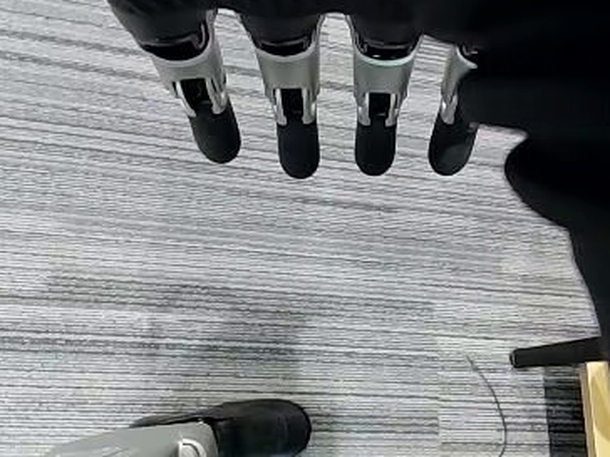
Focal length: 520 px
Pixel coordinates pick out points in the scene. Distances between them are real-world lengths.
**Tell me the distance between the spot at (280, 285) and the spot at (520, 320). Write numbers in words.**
Twenty-nine centimetres

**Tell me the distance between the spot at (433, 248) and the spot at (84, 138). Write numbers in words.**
Forty-one centimetres

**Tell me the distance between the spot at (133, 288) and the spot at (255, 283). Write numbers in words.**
Thirteen centimetres

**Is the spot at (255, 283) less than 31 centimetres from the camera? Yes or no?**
No

